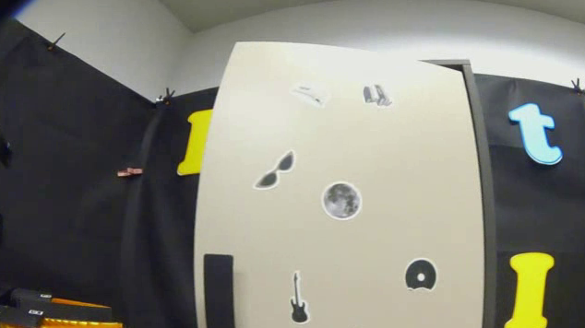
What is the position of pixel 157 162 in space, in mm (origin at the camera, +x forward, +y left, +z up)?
(1110, 544, 34)

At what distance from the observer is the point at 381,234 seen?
312 millimetres

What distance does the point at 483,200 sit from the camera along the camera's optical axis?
316mm

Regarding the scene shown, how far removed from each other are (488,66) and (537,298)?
3.259 ft

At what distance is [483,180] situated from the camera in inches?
12.73

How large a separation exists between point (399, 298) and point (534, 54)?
1.343m

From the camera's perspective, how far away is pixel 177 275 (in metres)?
0.883

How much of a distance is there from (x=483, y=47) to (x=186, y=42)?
1669 mm

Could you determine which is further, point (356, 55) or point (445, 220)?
point (356, 55)

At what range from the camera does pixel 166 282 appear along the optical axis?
0.886m

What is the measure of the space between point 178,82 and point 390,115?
4.835 ft

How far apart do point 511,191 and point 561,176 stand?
0.680ft

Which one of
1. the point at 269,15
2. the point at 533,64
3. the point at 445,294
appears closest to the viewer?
the point at 445,294

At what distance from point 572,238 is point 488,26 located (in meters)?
1.161

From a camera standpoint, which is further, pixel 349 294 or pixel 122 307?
pixel 122 307

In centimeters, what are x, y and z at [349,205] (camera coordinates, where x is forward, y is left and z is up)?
(32.7, -6.4, -5.4)

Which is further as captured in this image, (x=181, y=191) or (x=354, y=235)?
(x=181, y=191)

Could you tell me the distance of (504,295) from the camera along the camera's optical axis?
582 mm

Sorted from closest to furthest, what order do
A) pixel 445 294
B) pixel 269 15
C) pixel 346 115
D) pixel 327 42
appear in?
pixel 445 294
pixel 346 115
pixel 327 42
pixel 269 15

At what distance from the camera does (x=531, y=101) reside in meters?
0.783

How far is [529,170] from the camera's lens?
0.693 meters

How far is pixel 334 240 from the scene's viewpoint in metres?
0.314

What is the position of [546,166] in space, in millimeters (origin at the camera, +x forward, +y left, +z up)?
(677, -771, 42)
